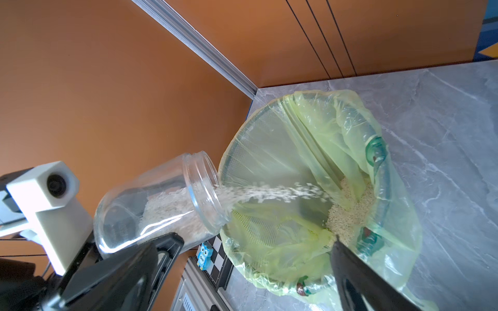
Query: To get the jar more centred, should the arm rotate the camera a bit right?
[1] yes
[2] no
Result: 2
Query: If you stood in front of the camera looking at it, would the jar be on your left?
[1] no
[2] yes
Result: 1
